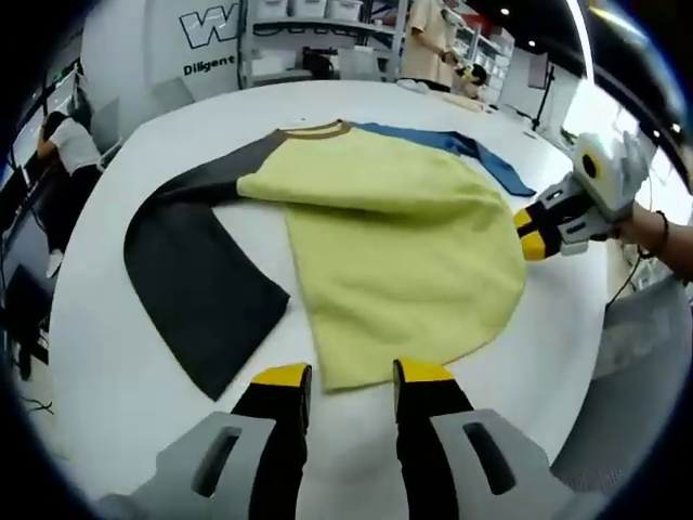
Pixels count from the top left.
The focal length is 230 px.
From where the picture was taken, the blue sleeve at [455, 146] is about 35.0cm away.
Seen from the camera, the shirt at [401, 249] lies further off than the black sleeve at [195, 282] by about 4.2cm.
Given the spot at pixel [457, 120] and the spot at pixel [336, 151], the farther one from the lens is the spot at pixel [457, 120].
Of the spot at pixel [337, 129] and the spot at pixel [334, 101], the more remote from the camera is the spot at pixel [334, 101].
